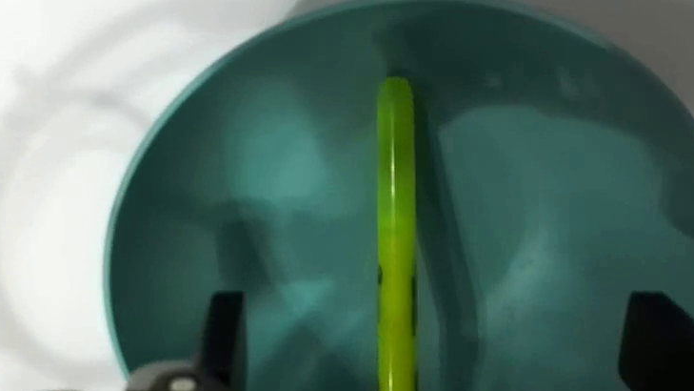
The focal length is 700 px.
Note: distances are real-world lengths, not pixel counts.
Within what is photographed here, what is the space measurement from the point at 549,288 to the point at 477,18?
114 mm

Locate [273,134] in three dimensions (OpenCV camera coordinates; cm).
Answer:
(-2.4, -1.9, 22.6)

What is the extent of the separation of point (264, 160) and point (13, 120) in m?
0.09

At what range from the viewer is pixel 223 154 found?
0.709 feet

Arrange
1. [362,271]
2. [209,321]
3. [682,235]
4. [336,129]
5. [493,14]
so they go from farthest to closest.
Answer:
1. [362,271]
2. [336,129]
3. [682,235]
4. [493,14]
5. [209,321]

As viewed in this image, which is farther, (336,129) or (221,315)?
(336,129)

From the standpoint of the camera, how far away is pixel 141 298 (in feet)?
0.66

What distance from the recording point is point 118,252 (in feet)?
0.61

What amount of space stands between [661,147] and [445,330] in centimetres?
10.4

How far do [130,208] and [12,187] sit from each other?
0.08 metres

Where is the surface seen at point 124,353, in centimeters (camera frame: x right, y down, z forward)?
(-6.3, 4.5, 19.3)

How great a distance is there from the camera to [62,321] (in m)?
0.26

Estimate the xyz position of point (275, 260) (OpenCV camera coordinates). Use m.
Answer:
(-0.026, 0.024, 0.253)

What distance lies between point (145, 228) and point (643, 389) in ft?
0.44

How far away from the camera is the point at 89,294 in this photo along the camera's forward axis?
0.26 meters

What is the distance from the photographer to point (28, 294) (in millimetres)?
257

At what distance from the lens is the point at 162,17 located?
0.22m

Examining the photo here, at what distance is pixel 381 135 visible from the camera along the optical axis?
8.52 inches

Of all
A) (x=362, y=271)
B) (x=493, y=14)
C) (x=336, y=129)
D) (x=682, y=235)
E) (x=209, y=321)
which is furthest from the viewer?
(x=362, y=271)

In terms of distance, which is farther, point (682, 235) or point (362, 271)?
point (362, 271)

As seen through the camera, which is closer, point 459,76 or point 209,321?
point 209,321

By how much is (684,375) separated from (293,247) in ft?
0.47

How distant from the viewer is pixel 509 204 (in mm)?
252
